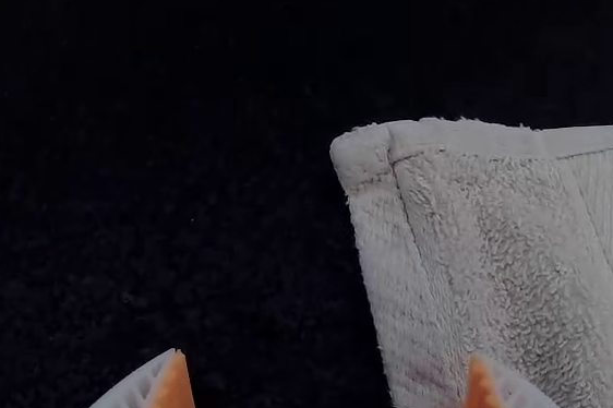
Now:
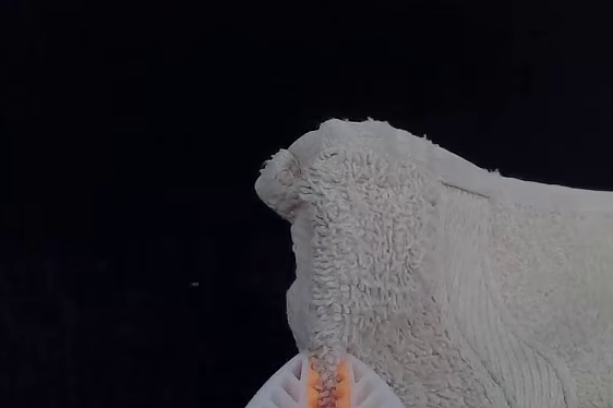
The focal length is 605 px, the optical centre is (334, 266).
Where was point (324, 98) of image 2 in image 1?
out of view
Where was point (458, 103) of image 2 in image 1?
out of view
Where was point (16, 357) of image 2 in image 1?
out of view
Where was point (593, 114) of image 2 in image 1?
out of view
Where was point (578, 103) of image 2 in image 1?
out of view
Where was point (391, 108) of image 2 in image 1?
out of view
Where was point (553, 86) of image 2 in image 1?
out of view
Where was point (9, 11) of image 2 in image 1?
out of view
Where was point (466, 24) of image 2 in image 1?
out of view
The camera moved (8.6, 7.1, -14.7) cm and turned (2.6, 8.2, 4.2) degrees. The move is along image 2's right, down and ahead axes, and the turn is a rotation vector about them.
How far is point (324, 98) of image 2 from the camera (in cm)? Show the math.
In image 1: out of view, so can't triangulate
Depth by eye ~ 30.1 cm
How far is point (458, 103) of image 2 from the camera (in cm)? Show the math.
In image 1: out of view, so can't triangulate
Depth by eye ~ 32.1 cm
